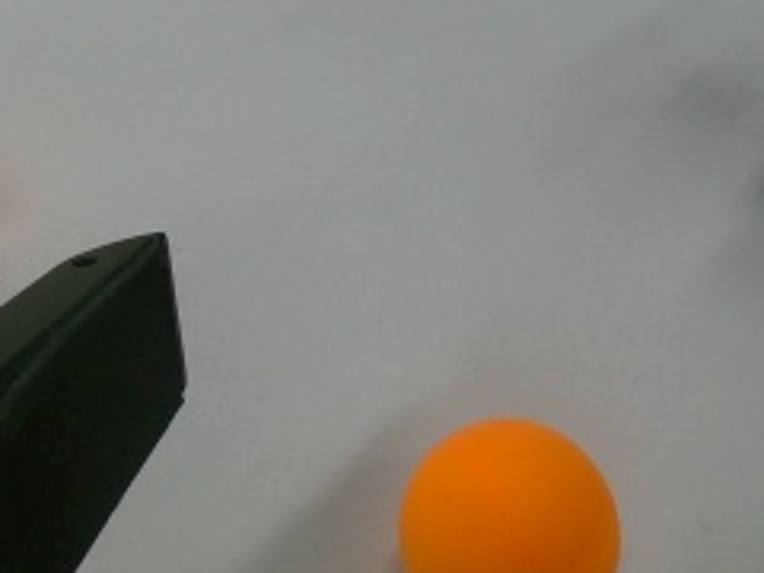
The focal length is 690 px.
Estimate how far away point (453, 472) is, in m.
0.118
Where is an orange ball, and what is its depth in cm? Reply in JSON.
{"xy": [507, 517], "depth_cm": 11.1}
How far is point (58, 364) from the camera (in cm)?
6.8
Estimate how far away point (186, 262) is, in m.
0.179
